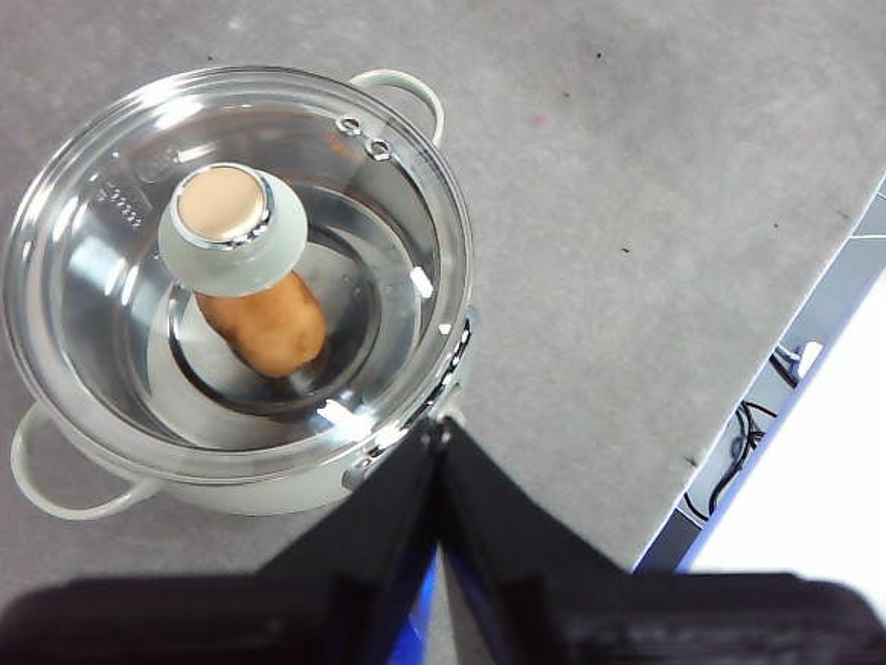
1. How much is the width of the lid at [115, 345]?
23.8 centimeters
2. Tell me how far into the scene the lid at [115, 345] sits, measured from the camera.
40.1 centimeters
3. how far away is the orange-brown potato from the camera in this shot
39.8 centimeters
